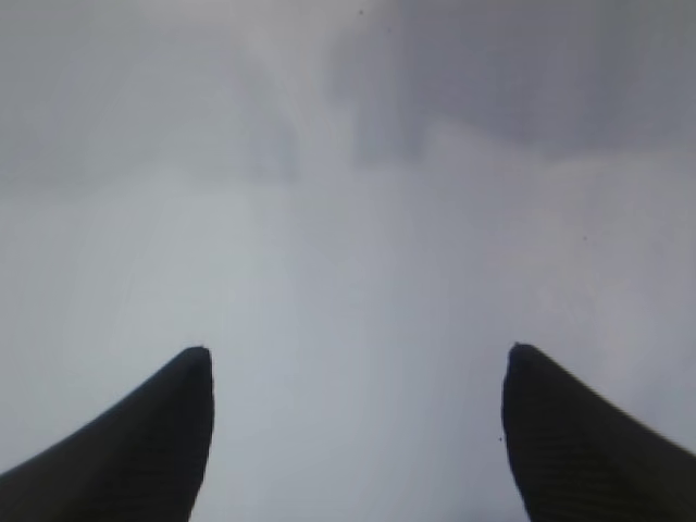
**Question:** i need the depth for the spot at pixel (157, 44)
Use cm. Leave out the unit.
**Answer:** 20.2

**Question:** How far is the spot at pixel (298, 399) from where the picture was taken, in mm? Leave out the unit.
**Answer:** 240

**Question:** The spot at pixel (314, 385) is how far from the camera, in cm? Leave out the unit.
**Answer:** 23.9

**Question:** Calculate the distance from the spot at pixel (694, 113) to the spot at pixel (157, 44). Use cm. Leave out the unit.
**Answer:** 21.2

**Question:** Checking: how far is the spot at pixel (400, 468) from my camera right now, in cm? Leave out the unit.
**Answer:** 25.1

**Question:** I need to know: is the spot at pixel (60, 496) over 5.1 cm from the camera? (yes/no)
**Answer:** yes

